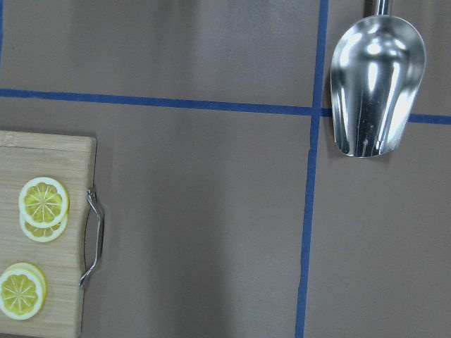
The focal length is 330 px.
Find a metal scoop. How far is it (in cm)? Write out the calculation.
Location: (379, 55)
Opposite edges: (348, 155), (394, 16)
Span in pixels = sqrt((394 - 348)**2 + (155 - 16)**2) = 146 px
Physical span ~ 15.7 cm
Depth = focal length * physical span / span in pixels = 330 * 15.7 / 146 = 35.5 cm
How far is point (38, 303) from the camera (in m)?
0.376
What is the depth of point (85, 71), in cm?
40.3
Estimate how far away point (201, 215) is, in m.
0.391
